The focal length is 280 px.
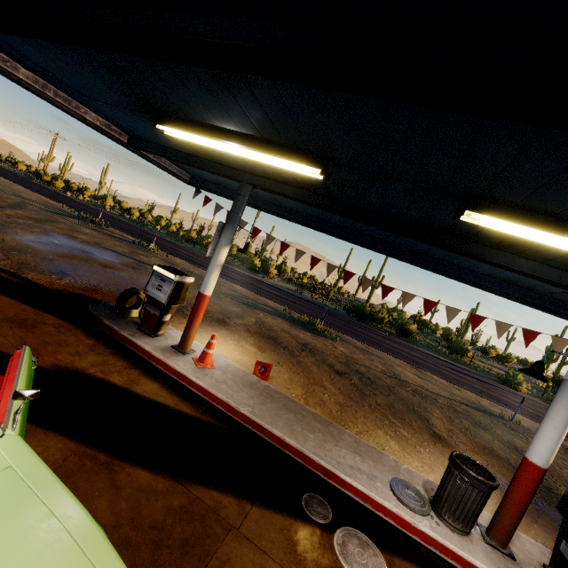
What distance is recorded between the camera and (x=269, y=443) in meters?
4.73

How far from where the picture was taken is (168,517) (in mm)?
2936

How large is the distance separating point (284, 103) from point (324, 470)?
16.5ft

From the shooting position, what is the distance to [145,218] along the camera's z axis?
183 feet

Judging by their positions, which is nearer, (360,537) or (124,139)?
(360,537)

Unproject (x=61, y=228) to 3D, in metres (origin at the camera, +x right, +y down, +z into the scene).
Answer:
(-11.74, -2.93, 14.99)

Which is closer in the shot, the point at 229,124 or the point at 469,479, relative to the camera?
the point at 229,124

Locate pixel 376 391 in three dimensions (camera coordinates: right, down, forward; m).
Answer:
(2.93, 3.41, 8.98)

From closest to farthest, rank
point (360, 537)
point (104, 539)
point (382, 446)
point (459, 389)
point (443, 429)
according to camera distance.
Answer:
point (104, 539) < point (360, 537) < point (382, 446) < point (443, 429) < point (459, 389)

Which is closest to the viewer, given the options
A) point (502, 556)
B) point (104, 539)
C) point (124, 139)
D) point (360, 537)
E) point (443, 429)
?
point (104, 539)

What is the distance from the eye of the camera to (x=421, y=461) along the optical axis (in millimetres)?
6160

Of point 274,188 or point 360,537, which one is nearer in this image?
point 360,537

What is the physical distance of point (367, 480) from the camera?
14.7 ft

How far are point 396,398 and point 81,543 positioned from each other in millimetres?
9046

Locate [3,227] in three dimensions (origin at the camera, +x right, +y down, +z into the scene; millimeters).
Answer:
(-10753, -2164, 10906)

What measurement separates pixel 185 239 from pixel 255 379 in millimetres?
32416

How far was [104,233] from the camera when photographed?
713 inches

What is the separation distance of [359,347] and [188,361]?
9.86 meters

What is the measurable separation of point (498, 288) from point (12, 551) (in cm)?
798

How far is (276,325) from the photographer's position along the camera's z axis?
12.1 m

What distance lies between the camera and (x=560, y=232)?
9.09 feet

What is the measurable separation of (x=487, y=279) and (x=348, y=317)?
18970mm

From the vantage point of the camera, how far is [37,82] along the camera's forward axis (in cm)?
525
